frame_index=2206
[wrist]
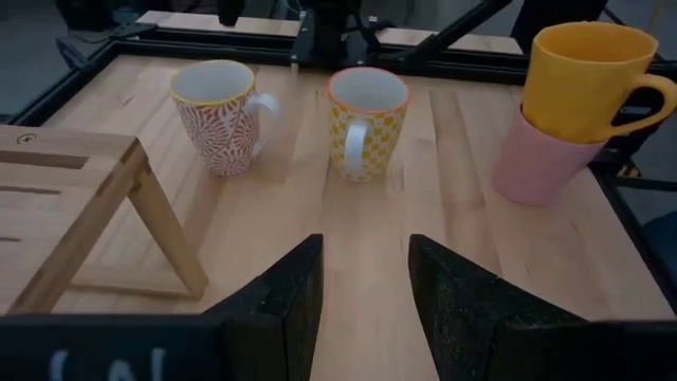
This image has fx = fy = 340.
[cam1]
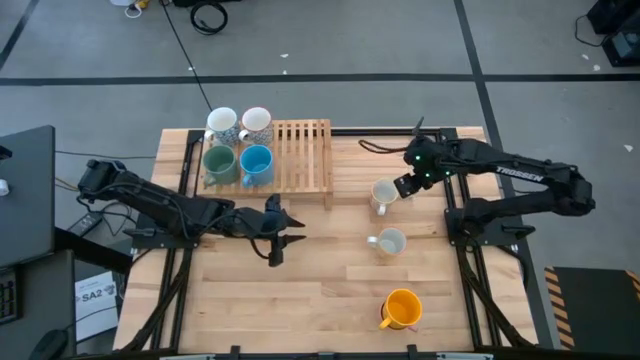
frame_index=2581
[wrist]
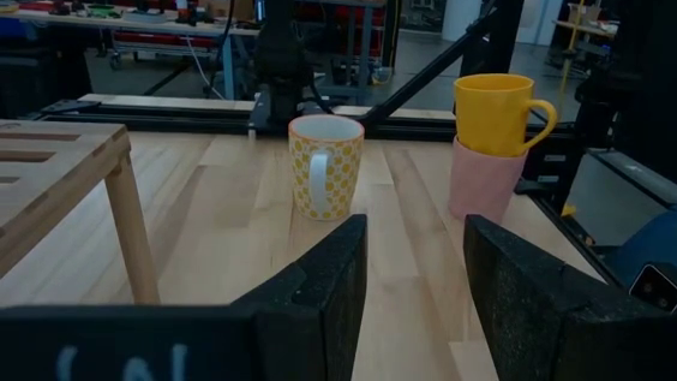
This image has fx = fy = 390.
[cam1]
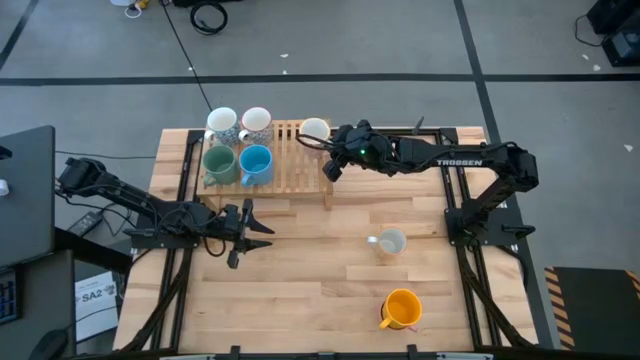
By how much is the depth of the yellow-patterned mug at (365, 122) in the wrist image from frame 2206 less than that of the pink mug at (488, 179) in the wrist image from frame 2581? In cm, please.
12.4cm
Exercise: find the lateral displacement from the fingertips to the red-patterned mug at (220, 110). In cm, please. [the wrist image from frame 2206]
12.7cm to the left
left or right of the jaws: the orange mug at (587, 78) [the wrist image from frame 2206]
right
